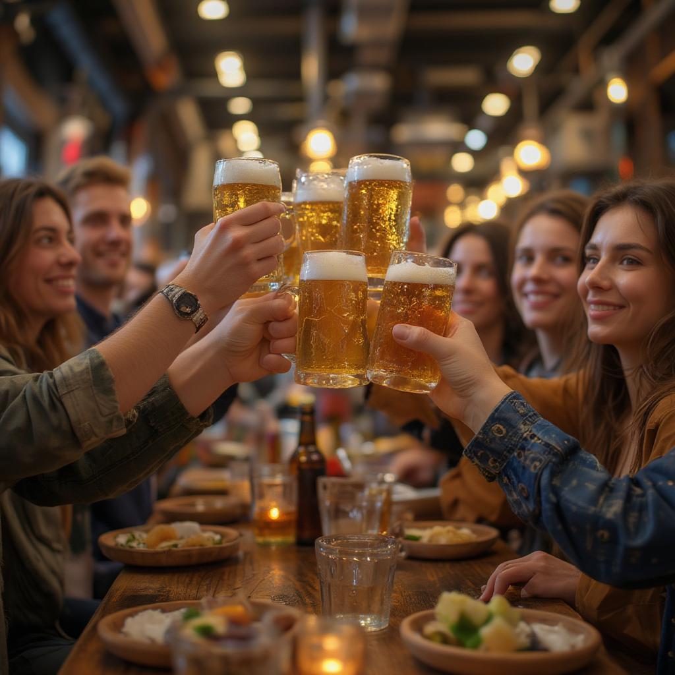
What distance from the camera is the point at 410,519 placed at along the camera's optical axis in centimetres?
228

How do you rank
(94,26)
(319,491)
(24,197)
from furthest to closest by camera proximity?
(94,26) > (24,197) > (319,491)

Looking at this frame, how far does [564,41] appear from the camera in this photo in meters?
8.91

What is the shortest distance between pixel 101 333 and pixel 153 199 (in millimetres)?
8173

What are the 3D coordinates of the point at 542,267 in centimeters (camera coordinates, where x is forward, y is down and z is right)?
(280, -24, 72)

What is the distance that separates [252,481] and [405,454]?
1618mm

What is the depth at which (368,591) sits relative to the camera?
4.11 feet

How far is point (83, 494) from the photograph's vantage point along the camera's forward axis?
1.68 metres

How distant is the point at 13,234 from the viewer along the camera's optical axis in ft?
7.24

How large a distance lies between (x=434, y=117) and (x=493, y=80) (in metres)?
1.12

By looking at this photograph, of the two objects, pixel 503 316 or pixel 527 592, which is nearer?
pixel 527 592

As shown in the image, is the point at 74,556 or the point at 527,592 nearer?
the point at 527,592

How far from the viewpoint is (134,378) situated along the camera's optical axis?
1.34 m

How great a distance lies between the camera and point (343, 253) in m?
1.43

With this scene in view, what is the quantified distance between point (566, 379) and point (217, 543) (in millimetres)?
1007

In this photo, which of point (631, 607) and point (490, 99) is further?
point (490, 99)

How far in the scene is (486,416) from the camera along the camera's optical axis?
52.9 inches

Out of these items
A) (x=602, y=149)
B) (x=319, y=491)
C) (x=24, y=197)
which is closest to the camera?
(x=319, y=491)

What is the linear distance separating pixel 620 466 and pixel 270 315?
0.83 m

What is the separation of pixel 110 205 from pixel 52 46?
5.40 metres

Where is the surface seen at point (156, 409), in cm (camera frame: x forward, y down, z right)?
(167, 15, -38)

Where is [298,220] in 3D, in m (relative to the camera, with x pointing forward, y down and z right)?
(1.63, -0.24, -0.08)

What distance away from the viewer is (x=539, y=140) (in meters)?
7.07
